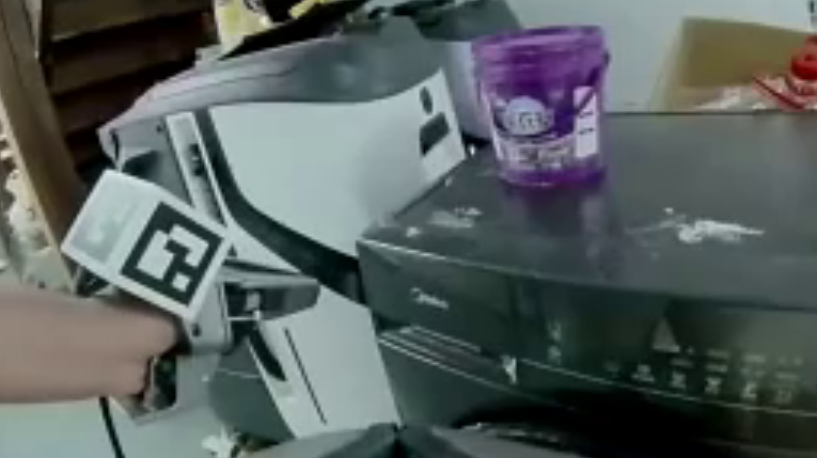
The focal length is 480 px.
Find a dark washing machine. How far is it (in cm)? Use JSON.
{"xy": [767, 315], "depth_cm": 29.2}
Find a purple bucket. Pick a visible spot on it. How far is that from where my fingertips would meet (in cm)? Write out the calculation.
Where the fingertips would meet: at (368, 430), depth ≈ 10.7 cm
Purple bucket: at (539, 81), depth ≈ 52.7 cm
Forward = object depth - fingertip depth = 52.7 - 10.7 = 42.0 cm
Right of the fingertips ≈ 16.8 cm
Down from the fingertips ≈ -19.3 cm
Total distance = √(forward² + right² + down²) = √(42.0² + 16.8² + (-19.3)²) = 49.2 cm
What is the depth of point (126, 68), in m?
1.703
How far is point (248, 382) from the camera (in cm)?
102.6
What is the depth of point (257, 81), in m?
0.763
